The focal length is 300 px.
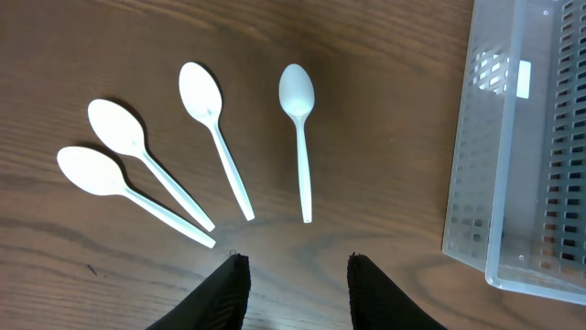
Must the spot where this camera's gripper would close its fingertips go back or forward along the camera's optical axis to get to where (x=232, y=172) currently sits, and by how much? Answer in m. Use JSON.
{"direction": "forward", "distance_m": 0.207}

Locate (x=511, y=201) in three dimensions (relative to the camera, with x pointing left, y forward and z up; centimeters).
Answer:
(-23.8, 32.4, -3.9)

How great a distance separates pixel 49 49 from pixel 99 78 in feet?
0.193

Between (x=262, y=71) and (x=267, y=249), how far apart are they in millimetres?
187

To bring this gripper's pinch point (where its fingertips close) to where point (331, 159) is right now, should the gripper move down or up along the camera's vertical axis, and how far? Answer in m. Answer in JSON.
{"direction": "up", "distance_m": 0.040}

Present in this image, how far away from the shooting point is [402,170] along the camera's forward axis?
1.052 feet

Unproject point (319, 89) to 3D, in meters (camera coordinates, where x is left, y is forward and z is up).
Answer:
(-0.025, 0.323, 0.082)

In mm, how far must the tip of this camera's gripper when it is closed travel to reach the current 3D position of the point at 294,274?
218

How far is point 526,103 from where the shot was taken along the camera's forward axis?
338 millimetres

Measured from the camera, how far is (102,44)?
1.011ft

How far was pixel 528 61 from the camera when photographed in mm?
345

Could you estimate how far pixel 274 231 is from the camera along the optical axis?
302 millimetres

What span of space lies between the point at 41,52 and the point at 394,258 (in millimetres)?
421

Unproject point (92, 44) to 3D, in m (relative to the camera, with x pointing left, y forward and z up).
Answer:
(0.213, 0.307, 0.126)

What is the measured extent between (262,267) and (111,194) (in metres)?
0.166

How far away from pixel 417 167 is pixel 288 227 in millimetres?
153

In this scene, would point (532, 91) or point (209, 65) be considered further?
point (532, 91)

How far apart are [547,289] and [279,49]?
1.052 feet

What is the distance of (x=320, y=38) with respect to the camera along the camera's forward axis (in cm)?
32.9

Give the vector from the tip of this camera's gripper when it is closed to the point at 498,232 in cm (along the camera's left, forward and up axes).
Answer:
(-16.1, 13.7, -1.9)

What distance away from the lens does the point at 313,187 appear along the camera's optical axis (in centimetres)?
31.1

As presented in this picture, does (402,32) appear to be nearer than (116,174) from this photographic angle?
No

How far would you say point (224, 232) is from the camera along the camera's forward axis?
0.978 feet

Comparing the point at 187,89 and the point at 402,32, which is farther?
the point at 402,32

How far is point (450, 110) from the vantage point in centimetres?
33.3
